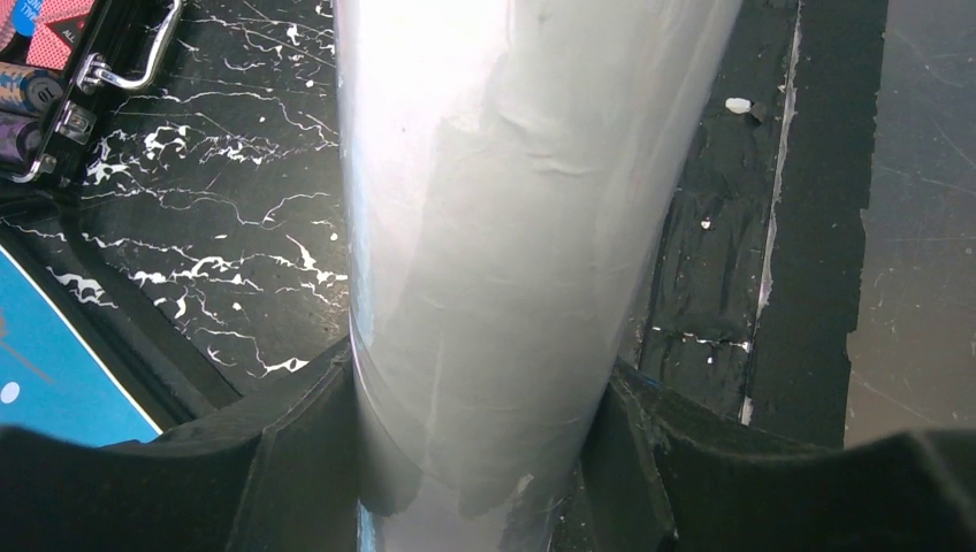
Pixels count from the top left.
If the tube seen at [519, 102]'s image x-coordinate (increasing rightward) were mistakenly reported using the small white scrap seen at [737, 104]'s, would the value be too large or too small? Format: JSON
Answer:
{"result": "too large"}
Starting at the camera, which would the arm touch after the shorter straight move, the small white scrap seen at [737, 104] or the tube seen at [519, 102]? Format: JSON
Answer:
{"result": "the tube"}
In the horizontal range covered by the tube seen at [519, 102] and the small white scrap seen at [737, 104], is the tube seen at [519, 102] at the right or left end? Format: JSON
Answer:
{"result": "left"}
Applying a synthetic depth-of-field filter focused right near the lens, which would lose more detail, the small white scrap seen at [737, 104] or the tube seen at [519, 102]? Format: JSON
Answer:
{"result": "the small white scrap"}
